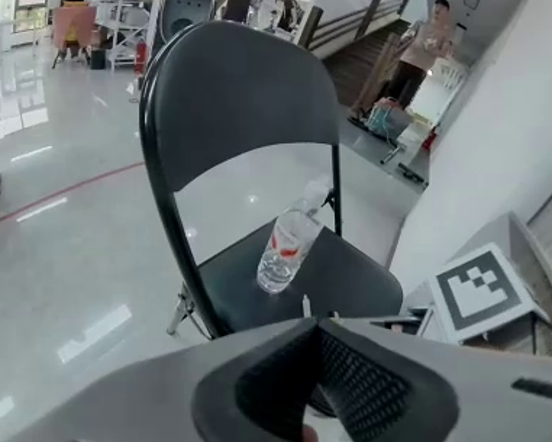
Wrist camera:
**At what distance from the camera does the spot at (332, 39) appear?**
3247 millimeters

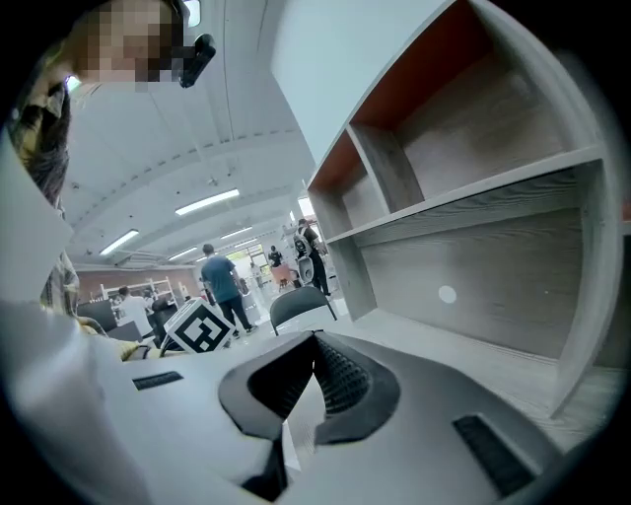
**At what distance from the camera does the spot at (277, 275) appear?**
4015 millimeters

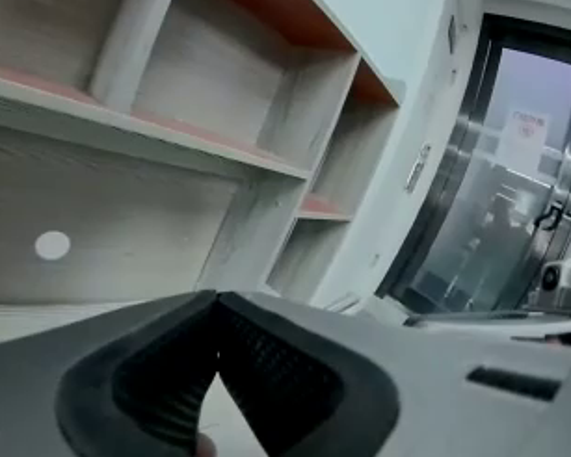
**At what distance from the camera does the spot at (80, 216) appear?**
322 millimeters

